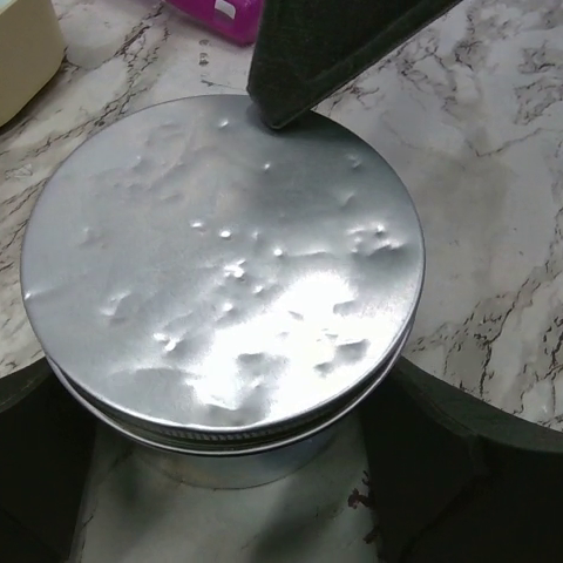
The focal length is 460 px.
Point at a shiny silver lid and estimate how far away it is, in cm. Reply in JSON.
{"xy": [224, 266], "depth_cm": 9.0}
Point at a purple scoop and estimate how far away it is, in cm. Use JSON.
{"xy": [235, 18], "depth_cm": 23.0}
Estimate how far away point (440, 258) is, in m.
0.17
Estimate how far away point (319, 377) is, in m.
0.08
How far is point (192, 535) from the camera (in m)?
0.13
